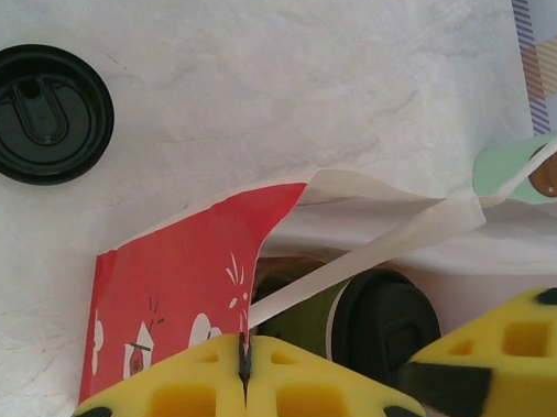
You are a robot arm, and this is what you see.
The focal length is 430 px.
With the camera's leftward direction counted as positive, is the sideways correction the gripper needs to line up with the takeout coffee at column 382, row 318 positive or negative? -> Negative.
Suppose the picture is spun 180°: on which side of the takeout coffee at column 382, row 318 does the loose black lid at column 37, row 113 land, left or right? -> Right.
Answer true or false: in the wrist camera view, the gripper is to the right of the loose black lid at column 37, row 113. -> True.
